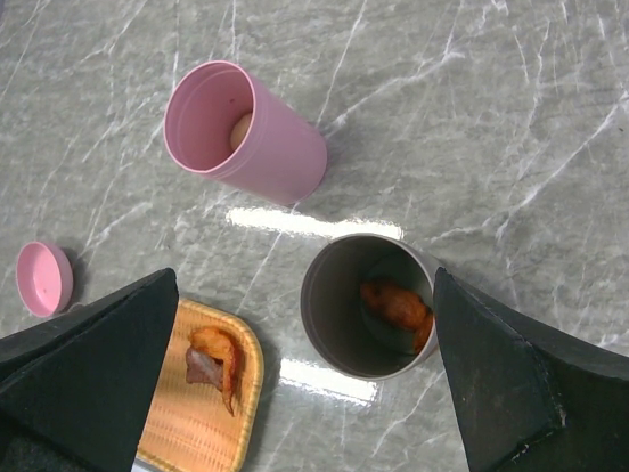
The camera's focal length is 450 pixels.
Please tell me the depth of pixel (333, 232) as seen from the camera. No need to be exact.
about 51 centimetres

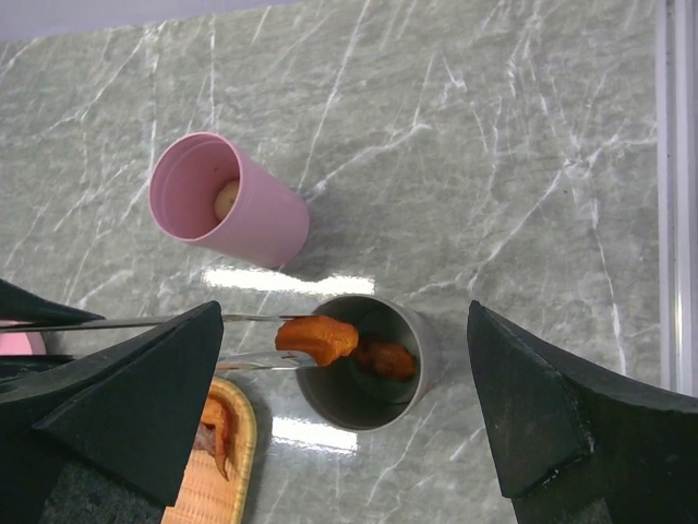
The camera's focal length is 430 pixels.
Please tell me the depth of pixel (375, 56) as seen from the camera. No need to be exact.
about 55 centimetres

